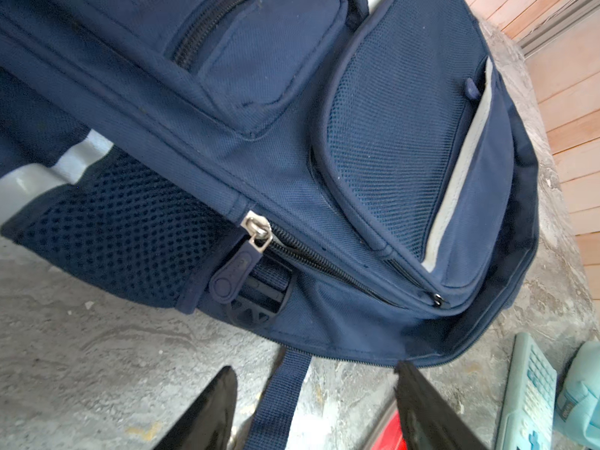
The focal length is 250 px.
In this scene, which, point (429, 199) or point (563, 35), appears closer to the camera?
point (429, 199)

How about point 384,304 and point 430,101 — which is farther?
point 430,101

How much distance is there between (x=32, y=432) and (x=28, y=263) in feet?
0.232

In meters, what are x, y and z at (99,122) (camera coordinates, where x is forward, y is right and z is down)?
(0.094, -0.070, -0.034)

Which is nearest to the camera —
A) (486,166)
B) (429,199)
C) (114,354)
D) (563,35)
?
(114,354)

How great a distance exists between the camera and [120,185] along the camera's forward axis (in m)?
0.118

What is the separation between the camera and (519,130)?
25.1 cm

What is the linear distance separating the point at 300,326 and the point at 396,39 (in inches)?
7.22

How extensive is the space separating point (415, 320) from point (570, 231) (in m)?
0.581

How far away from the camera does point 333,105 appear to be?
0.420ft

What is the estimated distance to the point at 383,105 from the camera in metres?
0.152

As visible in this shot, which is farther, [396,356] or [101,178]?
[396,356]

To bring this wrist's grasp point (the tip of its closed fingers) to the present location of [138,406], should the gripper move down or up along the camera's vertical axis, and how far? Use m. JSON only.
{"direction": "down", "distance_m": 0.035}

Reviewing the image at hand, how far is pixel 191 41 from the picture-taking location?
100 millimetres

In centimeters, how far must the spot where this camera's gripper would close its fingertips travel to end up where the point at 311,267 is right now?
4.9

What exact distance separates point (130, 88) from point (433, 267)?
6.39 inches

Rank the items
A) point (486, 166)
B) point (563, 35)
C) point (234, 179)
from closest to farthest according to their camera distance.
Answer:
point (234, 179) → point (486, 166) → point (563, 35)

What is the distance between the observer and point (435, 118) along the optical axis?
0.181 m

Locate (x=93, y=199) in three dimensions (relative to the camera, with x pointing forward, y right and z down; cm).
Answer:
(11.2, -8.6, -1.0)

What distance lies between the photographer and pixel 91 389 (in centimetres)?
12.8

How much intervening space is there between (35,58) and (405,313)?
0.665 ft

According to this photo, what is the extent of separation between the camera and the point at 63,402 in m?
0.123

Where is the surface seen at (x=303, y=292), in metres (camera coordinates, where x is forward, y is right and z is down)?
(0.146, 0.003, 0.037)

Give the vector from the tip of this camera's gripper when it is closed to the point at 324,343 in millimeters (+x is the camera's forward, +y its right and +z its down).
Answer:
(49, 9, 10)

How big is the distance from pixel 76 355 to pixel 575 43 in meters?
0.955

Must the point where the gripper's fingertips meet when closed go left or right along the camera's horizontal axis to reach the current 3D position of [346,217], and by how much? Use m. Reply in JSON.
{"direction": "right", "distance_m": 0.018}

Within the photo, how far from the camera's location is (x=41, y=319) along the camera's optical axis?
0.126 m
